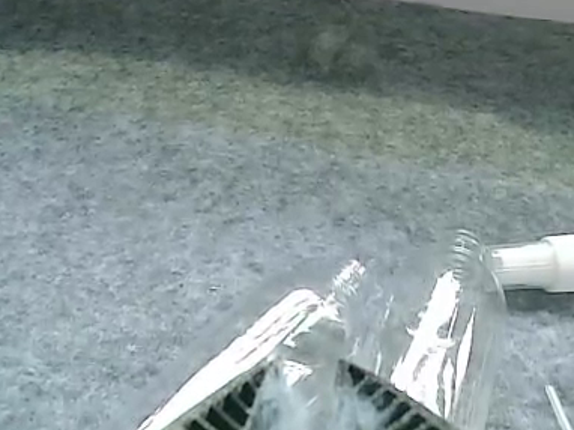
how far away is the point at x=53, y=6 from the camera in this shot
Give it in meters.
0.412 m
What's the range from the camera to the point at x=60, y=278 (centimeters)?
25.9 cm
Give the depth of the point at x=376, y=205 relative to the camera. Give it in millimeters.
299 mm
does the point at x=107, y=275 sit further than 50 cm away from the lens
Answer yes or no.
no
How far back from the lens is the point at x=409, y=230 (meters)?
0.288 m
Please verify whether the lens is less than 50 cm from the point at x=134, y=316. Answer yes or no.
yes
